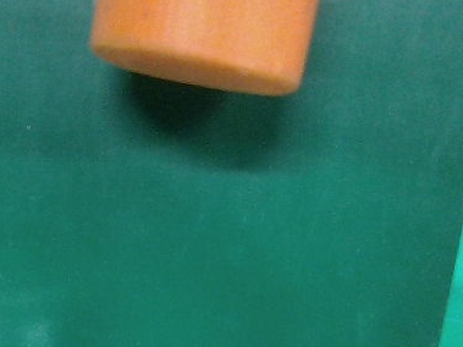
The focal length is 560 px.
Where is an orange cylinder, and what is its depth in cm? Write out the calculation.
Pixel: (213, 23)
Endpoints: (93, 27), (312, 27)
Size in pixels = 312 − 93 = 219 px
Real size ≈ 4.5 cm
Distance = focal length × real size ÷ size in pixels = 560 × 4.5 ÷ 219 = 11.5 cm
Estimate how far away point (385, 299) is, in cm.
15.2
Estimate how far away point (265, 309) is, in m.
0.153
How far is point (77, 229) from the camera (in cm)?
14.7
